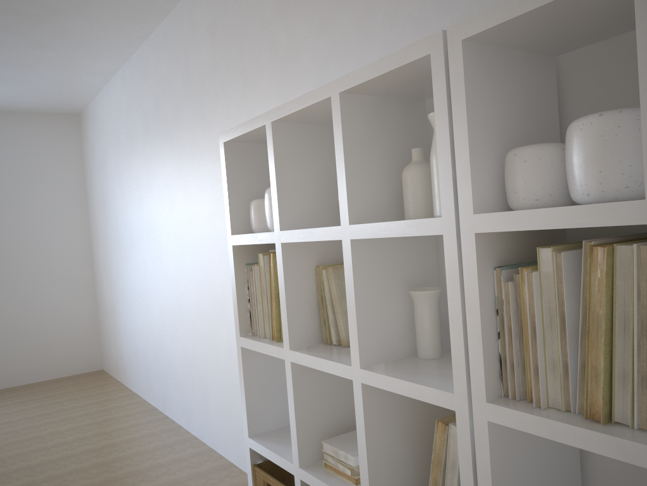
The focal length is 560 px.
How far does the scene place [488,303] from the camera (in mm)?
1221

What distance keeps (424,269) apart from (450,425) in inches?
18.4

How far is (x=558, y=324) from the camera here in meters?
1.11

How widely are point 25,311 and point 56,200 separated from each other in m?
1.20

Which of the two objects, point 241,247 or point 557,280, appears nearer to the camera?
point 557,280

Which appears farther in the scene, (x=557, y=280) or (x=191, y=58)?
(x=191, y=58)

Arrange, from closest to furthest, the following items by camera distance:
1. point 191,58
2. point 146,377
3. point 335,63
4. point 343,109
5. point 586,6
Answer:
point 586,6
point 343,109
point 335,63
point 191,58
point 146,377

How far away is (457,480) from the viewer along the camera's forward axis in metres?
1.51

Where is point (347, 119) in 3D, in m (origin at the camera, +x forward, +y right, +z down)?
(1.57, 0.07, -0.37)

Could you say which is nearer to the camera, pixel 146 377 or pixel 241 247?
pixel 241 247

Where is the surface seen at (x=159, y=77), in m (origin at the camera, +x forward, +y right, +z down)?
(3.83, -1.12, -1.19)

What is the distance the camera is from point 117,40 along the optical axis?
3.95 metres

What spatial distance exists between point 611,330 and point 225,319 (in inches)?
98.1

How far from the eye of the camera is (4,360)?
566cm

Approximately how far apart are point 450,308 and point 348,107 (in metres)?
0.65

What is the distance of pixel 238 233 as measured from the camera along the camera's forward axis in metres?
2.25

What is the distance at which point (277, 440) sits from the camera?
221cm

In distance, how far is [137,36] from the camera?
3.91 meters

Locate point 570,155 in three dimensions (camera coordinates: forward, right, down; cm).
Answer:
(106, 47, -18)

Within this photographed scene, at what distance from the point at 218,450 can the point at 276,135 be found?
7.71 feet

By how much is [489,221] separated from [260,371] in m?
1.40

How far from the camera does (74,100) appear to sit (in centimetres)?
548

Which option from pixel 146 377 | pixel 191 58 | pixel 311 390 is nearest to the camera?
pixel 311 390
